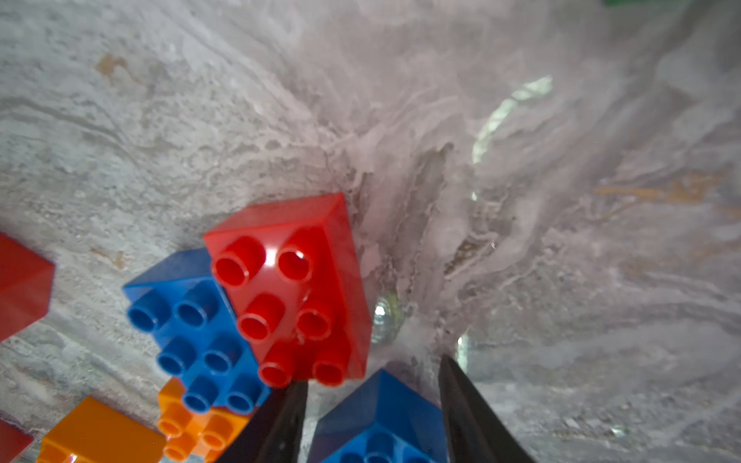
Q: Say the depth of the blue brick at (194, 359).
A: 82 mm
Q: left or right of the gripper, the blue brick at (194, 359)?
A: left
